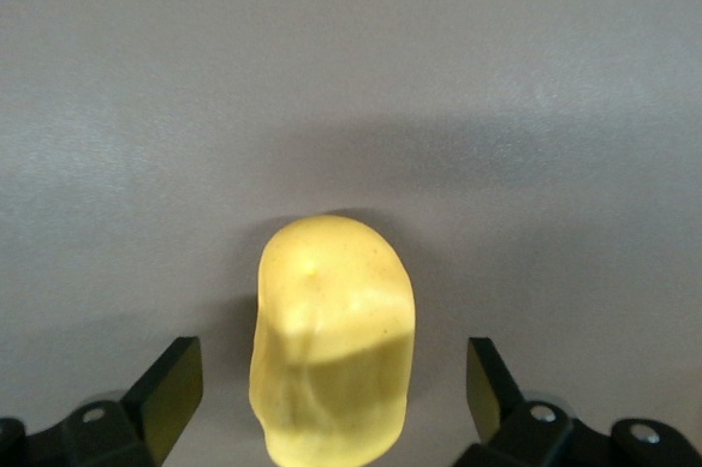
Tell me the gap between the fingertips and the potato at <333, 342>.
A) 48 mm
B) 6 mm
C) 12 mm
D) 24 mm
D) 24 mm

